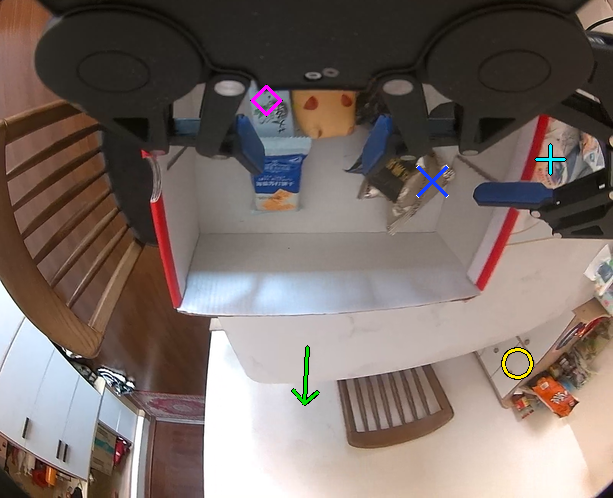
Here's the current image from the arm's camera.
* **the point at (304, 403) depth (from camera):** 1042 millimetres
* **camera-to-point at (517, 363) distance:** 881 millimetres
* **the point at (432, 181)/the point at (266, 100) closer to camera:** the point at (266, 100)
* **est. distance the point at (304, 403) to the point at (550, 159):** 1167 millimetres
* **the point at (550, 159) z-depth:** 253 millimetres
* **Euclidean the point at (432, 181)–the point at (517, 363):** 1128 millimetres
